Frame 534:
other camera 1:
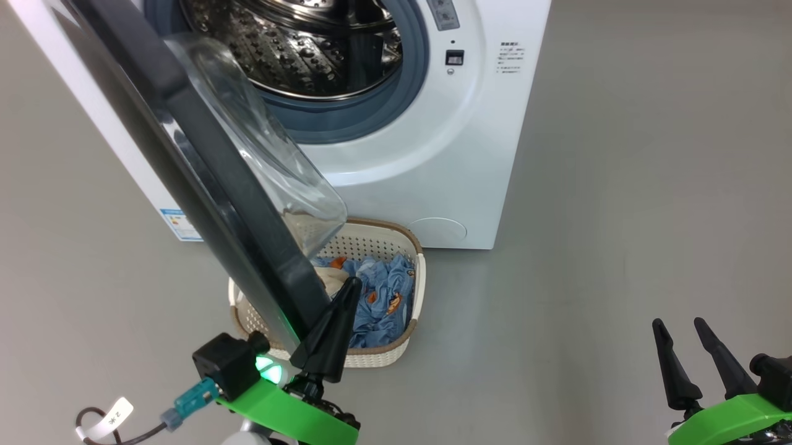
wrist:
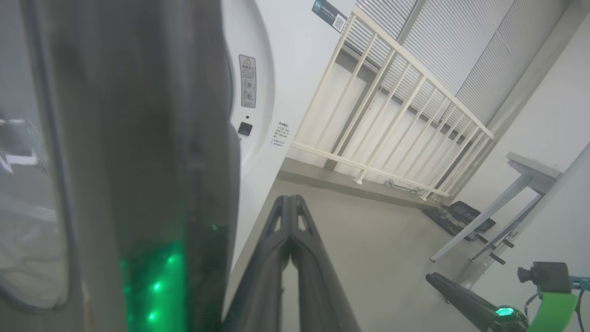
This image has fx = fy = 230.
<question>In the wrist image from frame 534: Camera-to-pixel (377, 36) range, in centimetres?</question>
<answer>~113 cm</answer>
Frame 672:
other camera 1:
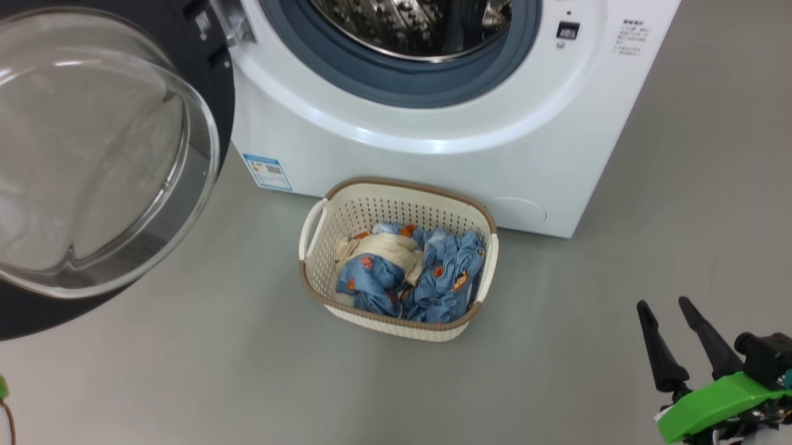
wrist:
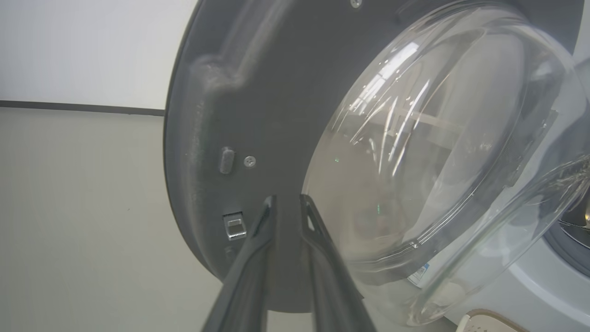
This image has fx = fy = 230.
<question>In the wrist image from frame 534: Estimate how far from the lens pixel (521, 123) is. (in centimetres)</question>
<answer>~185 cm</answer>
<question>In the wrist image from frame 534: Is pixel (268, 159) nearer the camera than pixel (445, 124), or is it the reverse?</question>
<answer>pixel (268, 159)</answer>
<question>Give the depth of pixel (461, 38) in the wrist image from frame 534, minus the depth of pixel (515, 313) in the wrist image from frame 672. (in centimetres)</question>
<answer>100 cm</answer>
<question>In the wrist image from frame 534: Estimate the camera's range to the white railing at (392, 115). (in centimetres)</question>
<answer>~149 cm</answer>
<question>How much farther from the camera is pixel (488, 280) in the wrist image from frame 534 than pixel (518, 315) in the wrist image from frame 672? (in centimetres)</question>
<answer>59 cm</answer>
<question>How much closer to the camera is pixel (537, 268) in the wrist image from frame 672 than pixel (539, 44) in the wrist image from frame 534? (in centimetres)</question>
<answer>132 cm</answer>
